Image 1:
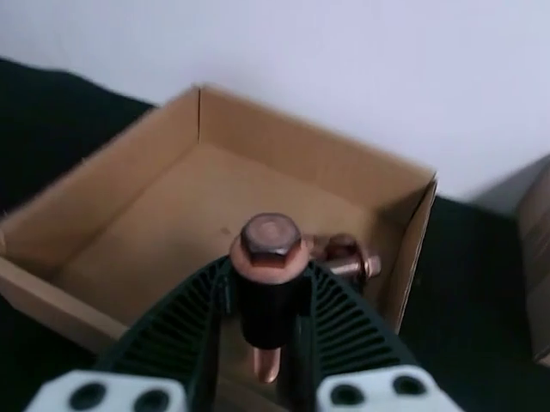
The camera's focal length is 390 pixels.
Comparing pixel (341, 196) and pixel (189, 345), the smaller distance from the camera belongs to pixel (189, 345).
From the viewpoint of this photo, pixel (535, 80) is 21.6cm away.
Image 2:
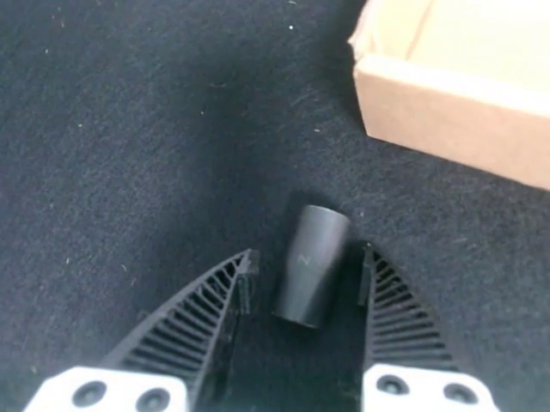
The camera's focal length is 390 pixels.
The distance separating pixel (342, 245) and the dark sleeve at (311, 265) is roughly 1.4cm.
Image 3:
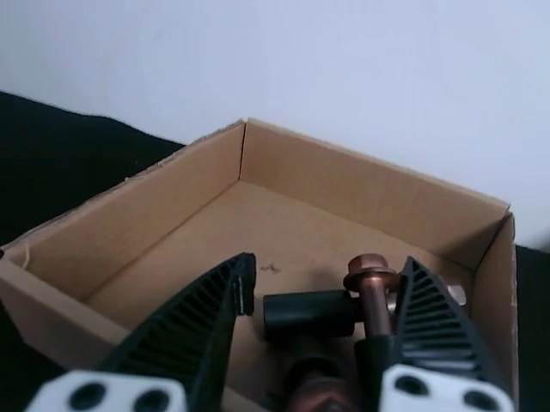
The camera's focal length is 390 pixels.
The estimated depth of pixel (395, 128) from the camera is 24.0cm.
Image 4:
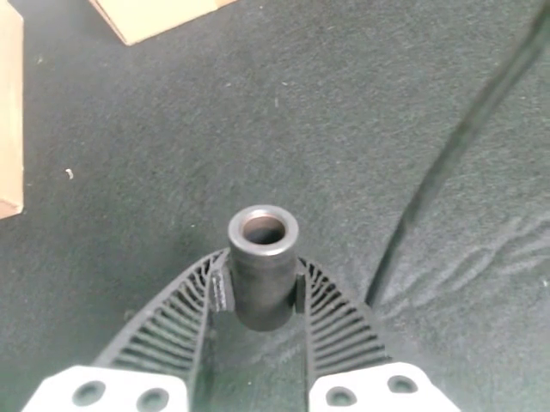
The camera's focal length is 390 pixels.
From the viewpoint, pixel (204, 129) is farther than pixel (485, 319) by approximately 5.2cm.
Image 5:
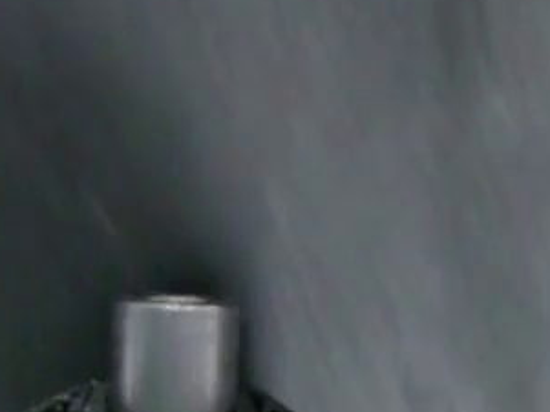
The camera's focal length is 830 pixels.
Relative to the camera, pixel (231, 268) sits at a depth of 14.1cm.
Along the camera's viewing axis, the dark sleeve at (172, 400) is 11.9cm out.
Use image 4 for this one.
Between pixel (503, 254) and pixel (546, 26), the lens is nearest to pixel (503, 254).
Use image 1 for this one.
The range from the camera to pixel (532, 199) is 25.3cm.
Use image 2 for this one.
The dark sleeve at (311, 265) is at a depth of 13.9cm.
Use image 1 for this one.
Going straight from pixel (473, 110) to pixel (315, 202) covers 11.0cm.
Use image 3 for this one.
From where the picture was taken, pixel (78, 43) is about 28.5cm away.
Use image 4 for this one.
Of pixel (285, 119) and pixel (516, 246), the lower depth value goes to pixel (516, 246).
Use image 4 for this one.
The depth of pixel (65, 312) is 18.8cm.
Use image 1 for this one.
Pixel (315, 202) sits 26.1cm from the camera.
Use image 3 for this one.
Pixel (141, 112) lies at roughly 29.5cm from the camera.
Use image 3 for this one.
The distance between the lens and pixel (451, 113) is 22.5cm.
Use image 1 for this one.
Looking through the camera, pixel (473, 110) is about 23.7cm away.
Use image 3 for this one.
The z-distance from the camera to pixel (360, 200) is 22.3cm.
